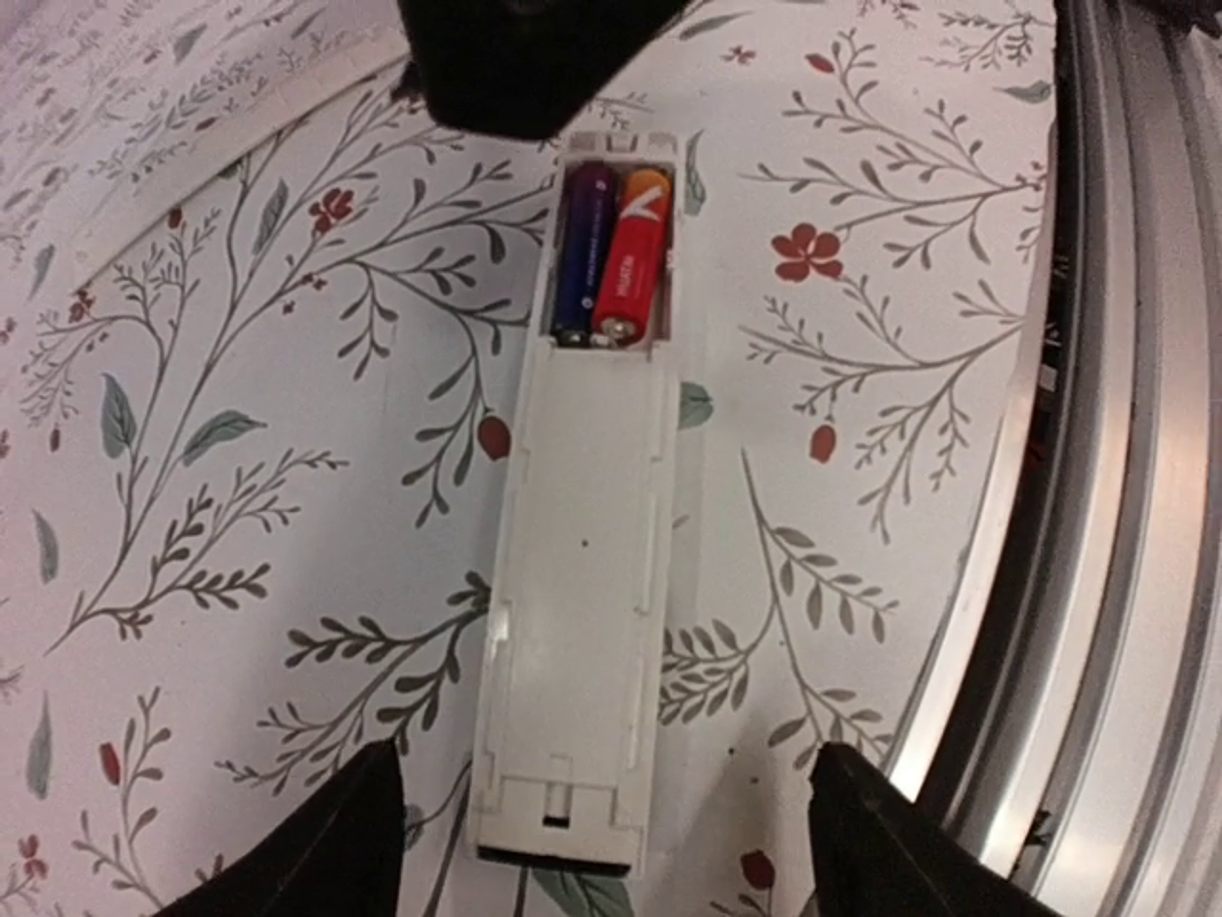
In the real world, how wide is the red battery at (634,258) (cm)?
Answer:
1.1 centimetres
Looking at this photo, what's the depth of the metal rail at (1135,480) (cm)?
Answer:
12.1 centimetres
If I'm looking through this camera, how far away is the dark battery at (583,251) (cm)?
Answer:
12.6 centimetres
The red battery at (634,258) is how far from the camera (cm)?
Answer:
12.0 centimetres
